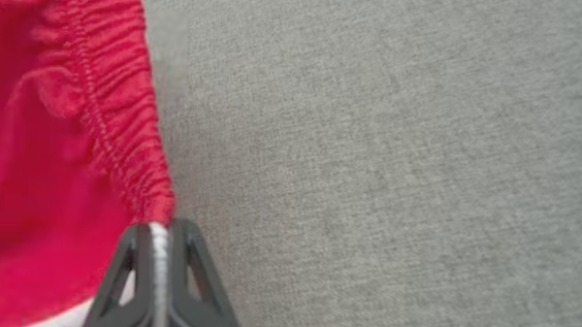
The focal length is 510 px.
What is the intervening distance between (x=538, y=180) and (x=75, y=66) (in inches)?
4.86

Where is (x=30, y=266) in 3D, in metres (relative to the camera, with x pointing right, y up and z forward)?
(-0.077, -0.031, 0.138)

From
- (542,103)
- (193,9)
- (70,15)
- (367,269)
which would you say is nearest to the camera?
(70,15)

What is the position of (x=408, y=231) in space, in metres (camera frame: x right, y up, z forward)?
(0.030, -0.018, 0.149)

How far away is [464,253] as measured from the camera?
0.467 feet

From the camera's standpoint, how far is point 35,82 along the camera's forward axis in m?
0.116

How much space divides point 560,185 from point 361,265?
0.055 meters

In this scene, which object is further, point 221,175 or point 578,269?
point 221,175

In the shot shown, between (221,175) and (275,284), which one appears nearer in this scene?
(275,284)

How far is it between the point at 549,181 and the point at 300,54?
9.9 centimetres

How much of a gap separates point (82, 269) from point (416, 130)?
11.0cm

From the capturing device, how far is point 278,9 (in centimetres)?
24.4

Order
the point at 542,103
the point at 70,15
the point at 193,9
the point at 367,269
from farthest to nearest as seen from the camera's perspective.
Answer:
1. the point at 193,9
2. the point at 542,103
3. the point at 367,269
4. the point at 70,15

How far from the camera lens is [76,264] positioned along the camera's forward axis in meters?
0.136

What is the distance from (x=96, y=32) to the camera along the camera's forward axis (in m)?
0.118

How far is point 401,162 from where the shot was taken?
165mm

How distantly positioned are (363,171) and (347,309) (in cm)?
4.6

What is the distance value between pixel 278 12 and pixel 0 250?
0.161 metres

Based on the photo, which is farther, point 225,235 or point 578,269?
point 225,235

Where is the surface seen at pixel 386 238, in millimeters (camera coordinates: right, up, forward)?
(25, -21, 148)

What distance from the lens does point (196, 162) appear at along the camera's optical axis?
179mm

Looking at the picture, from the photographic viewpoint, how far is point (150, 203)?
0.112 m

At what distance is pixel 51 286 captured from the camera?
135 millimetres
